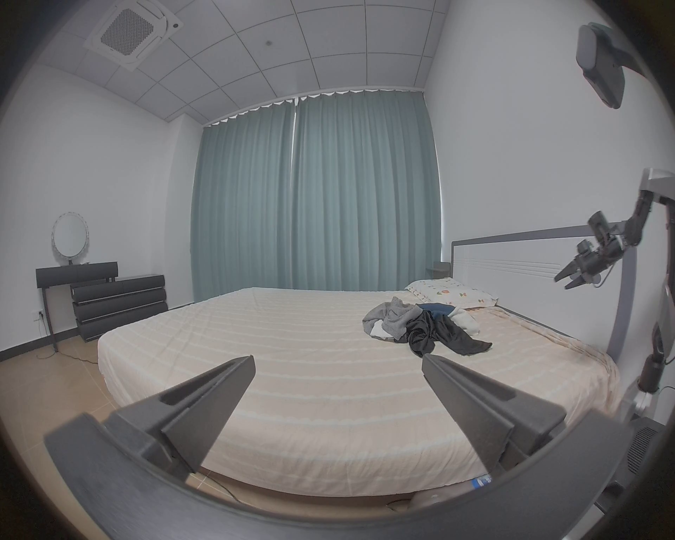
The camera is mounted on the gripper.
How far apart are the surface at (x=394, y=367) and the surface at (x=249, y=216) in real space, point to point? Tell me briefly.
Roughly 7.3 feet in a straight line.
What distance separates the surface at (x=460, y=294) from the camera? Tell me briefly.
3.2 feet from the camera.
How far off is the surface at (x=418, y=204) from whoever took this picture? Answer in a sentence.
I'd estimate 6.0 feet.
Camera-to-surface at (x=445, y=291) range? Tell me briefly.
About 3.4 feet.
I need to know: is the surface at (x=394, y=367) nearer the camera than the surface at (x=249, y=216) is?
Yes.
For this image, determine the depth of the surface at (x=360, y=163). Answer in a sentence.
The surface at (x=360, y=163) sits about 6.1 feet away.
